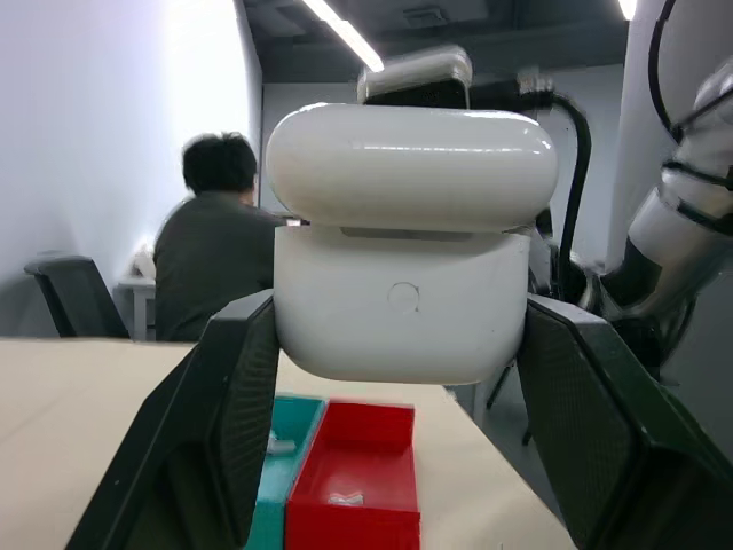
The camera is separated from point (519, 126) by 8 centimeters.
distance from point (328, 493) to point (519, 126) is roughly 34 centimeters
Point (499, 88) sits 16 centimeters from the camera.
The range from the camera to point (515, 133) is 8 centimeters.
